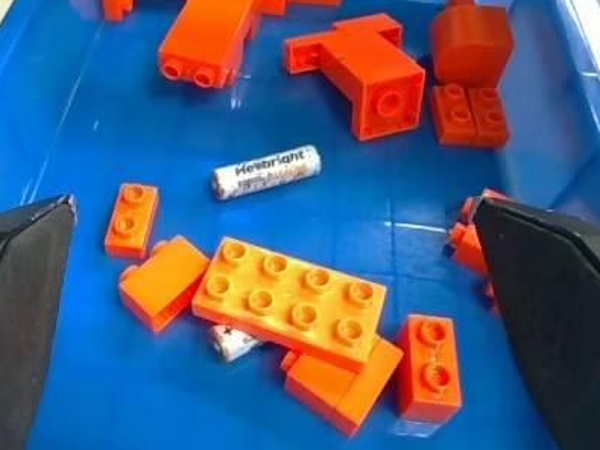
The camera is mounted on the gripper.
> the depth at the point at [32, 88] in centimeters? Just the number.
22.3
> what depth is the point at [142, 125] at
In centimeters, please. Just the number.
25.9
> Give me the depth of the point at [392, 377]. In centimeters, please. Just the number.
20.7
> Check whether the point at [375, 242] lies at a greater depth than the point at [365, 438].
Yes
> What's the distance between the point at [32, 88] and the point at [213, 133] in centimeters? Just the number.
7.8
